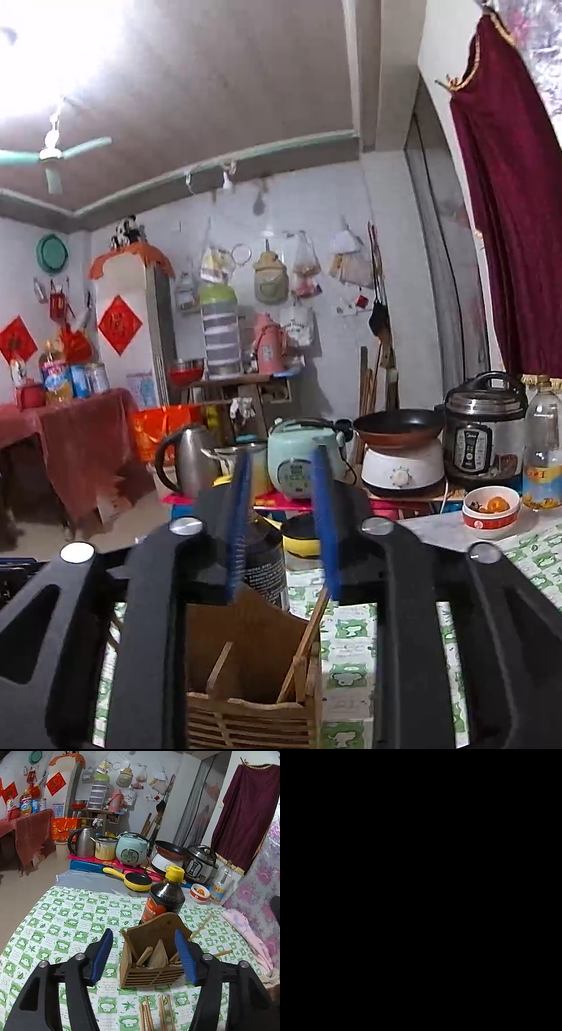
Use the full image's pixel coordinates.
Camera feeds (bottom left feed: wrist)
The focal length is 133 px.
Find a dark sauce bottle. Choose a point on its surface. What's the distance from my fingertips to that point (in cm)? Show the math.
Where the fingertips would meet: pixel (144, 932), depth ≈ 13.1 cm
Dark sauce bottle: pixel (164, 899), depth ≈ 23.7 cm
Ahead = object depth − fingertip depth = 23.7 − 13.1 = 10.6 cm
Right of the fingertips ≈ 3.6 cm
Down from the fingertips ≈ -3.1 cm
Distance = √(ahead² + right² + down²) = √(10.6² + 3.6² + (-3.1)²) = 11.6 cm
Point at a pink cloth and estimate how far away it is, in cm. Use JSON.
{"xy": [249, 934], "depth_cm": 48.9}
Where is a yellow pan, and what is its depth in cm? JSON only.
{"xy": [135, 880], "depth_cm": 66.1}
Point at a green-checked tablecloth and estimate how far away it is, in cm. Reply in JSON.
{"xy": [68, 921], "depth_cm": 37.8}
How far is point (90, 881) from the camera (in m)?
0.634
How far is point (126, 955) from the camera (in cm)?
21.6
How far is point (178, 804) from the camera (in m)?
1.662
